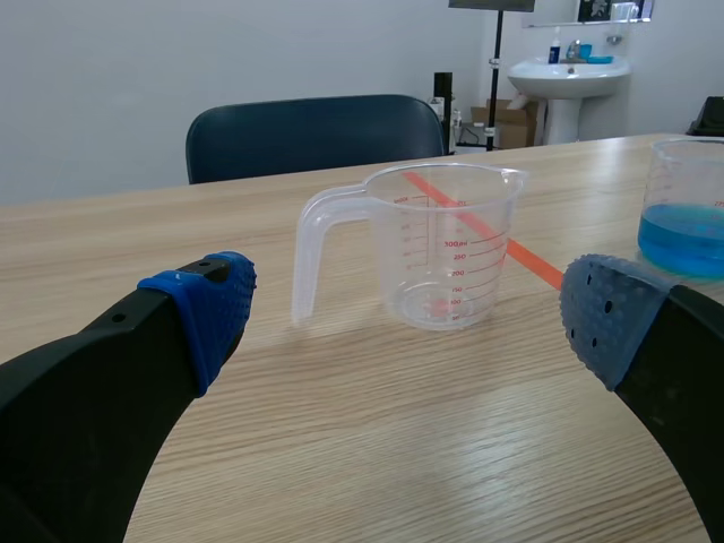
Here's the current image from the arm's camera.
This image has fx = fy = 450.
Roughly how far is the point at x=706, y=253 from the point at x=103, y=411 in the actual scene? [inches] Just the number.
14.7
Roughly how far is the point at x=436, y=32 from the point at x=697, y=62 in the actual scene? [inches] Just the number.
49.5
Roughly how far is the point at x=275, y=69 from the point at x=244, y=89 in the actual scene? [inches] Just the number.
6.2
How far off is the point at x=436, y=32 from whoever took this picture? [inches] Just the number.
82.0
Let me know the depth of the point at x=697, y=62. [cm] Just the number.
210.3
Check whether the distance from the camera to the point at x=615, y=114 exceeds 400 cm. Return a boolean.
False
